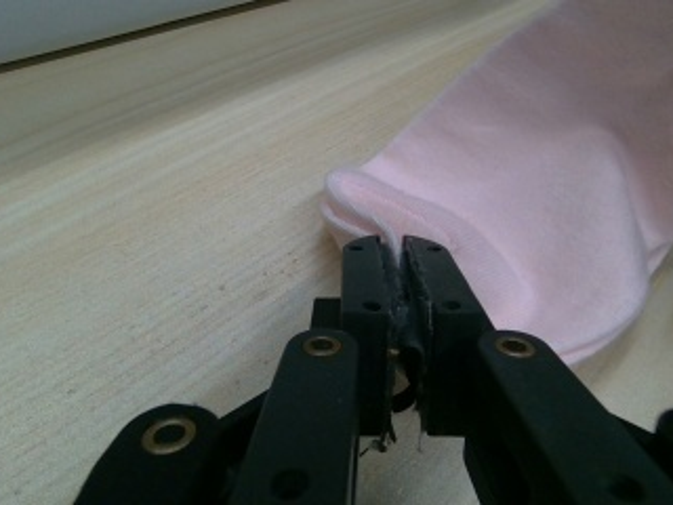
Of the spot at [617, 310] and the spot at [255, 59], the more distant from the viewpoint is the spot at [255, 59].
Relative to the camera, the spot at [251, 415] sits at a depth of 0.064 m.
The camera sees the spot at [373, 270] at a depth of 0.081 m.
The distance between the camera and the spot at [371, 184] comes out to 0.111 m.
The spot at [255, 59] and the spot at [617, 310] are 0.142 m apart.
